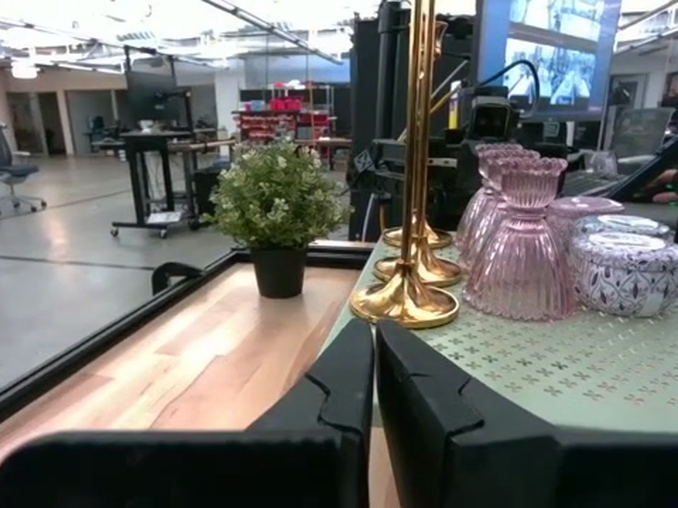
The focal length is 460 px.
What's nearer the camera in this picture, the spot at (274, 236) or the spot at (99, 89)? Answer: the spot at (274, 236)
What's nearer the camera in this picture, the spot at (180, 99) or the spot at (376, 312)? Answer: the spot at (376, 312)
What's nearer the camera in this picture, the spot at (654, 306) or the spot at (45, 37)? Answer: the spot at (654, 306)
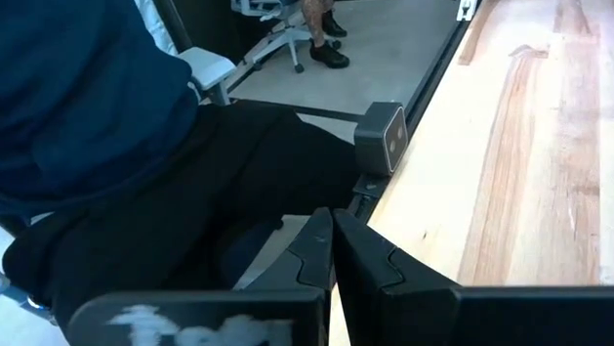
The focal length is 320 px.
What's nearer the camera in this picture, the spot at (604, 45) or the spot at (430, 176)? Answer: the spot at (430, 176)
What's nearer the camera in this picture, the spot at (202, 12) or the spot at (291, 252)? Answer: the spot at (291, 252)
What's nearer the camera in this picture, the spot at (369, 27) or the spot at (478, 88)? Answer: the spot at (478, 88)
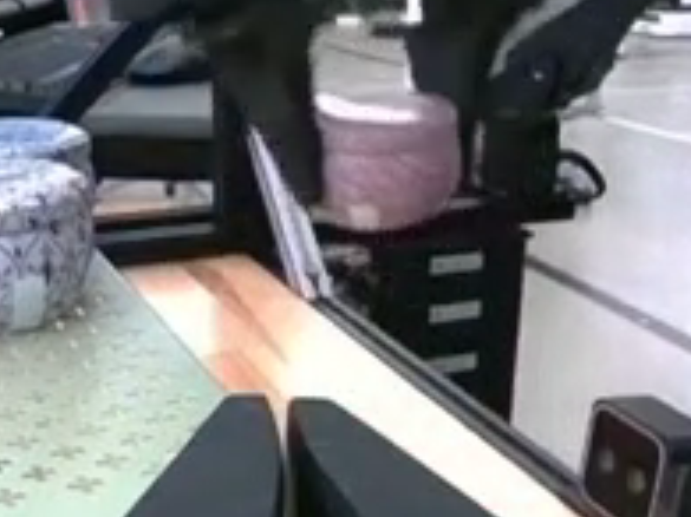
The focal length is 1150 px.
What's nearer the camera in this picture, the spot at (40, 447) or the spot at (341, 249)? Answer: the spot at (40, 447)
What's nearer the camera in this picture, the spot at (434, 83) or the spot at (249, 366)? Answer: the spot at (434, 83)
What's nearer the camera in this picture, the spot at (540, 493) or the spot at (327, 316)? Answer: the spot at (540, 493)
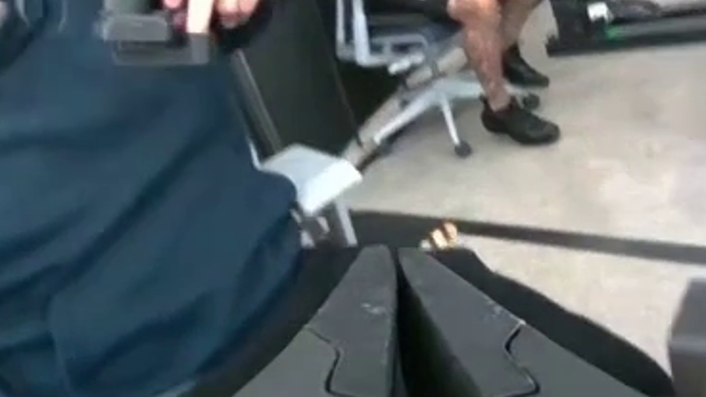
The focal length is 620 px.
What's nearer the camera in this picture, the spot at (486, 344) or the spot at (603, 70)? Answer: the spot at (486, 344)
What's nearer the camera in this picture, the spot at (555, 133) or the spot at (23, 22)? Answer: the spot at (23, 22)
